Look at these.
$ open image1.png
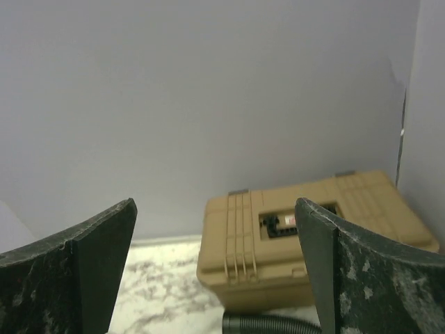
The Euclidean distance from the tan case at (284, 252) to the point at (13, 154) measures 80.4 cm.
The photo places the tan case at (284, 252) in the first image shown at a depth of 51.2 cm.
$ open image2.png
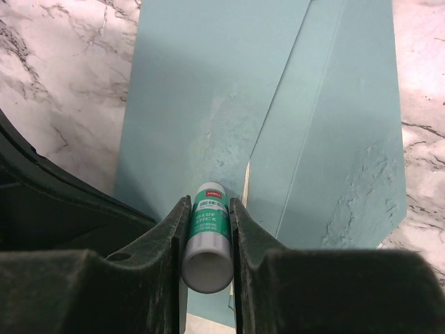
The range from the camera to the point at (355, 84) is 14.8 cm.
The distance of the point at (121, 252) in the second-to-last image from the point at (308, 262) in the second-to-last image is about 8.8 cm.
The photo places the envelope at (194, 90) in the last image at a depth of 16.3 cm.
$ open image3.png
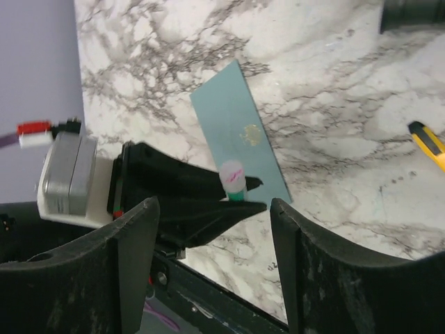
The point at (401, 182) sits 29.4 cm from the camera.
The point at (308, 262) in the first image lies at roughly 12.6 cm from the camera.
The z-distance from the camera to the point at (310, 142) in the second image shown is 15.7 cm.
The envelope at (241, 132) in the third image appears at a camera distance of 41.3 cm.
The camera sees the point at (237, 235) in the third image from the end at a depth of 56.8 cm.
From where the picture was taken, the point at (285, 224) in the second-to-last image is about 16.7 cm away.
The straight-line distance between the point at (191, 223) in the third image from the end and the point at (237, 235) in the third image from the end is 33.6 cm.
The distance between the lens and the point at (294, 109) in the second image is 15.5 cm.
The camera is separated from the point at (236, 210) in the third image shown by 24.0 cm.
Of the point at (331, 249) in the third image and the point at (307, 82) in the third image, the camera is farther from the point at (307, 82) in the third image.
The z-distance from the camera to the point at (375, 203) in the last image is 31.4 cm.
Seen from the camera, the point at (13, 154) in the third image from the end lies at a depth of 78.5 cm.
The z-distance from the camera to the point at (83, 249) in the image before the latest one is 14.5 cm.
